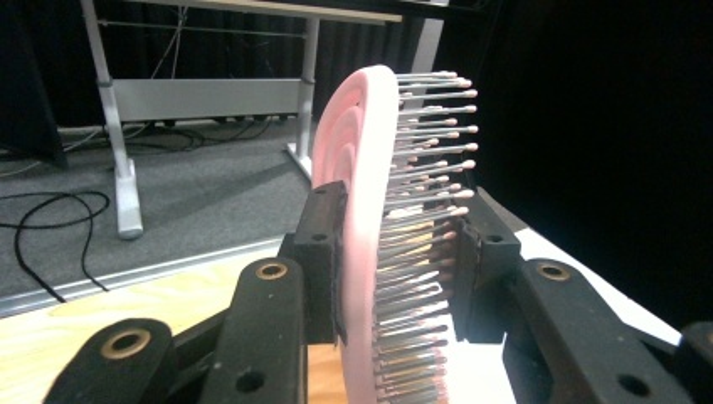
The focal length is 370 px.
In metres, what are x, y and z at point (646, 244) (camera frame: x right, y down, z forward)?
(0.821, 0.121, 1.017)

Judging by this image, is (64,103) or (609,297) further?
(64,103)

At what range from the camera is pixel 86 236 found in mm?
1177

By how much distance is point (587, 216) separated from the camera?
44.95 inches

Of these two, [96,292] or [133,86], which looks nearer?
[96,292]

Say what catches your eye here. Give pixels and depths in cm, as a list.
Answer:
- pink hairbrush (365, 209): 8.4 cm

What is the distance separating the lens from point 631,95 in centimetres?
97.9

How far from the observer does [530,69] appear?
1.19m

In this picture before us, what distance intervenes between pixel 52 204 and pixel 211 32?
0.89 metres

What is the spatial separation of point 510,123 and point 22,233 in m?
1.65

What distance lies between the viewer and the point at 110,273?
107.6cm

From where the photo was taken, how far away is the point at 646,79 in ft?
3.09

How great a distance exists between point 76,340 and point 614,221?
1.27 metres

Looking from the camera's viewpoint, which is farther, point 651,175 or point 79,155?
point 79,155

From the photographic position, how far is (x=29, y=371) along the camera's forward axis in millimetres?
242

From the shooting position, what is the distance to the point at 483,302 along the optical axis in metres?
0.08

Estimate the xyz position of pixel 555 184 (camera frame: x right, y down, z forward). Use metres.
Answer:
(0.670, -0.059, 1.210)

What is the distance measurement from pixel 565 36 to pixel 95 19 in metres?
1.42
